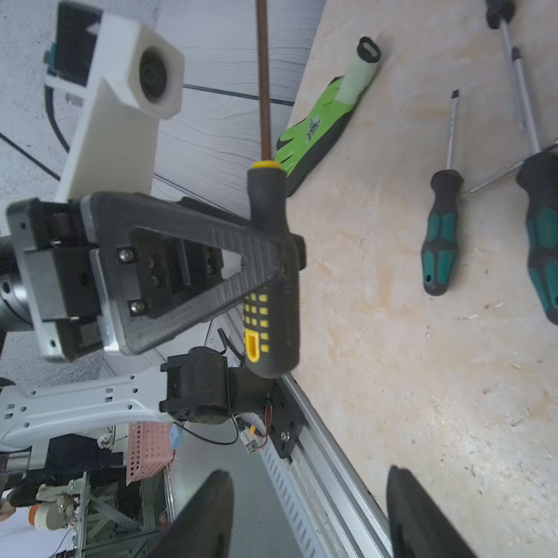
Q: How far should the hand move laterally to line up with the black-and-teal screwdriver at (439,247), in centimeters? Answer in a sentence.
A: The left-right offset of the black-and-teal screwdriver at (439,247) with respect to the end effector is 10.3 cm to the right.
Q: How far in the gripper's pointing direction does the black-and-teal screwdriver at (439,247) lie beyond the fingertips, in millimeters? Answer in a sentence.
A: The approach-axis offset between the TCP and the black-and-teal screwdriver at (439,247) is 183 mm.
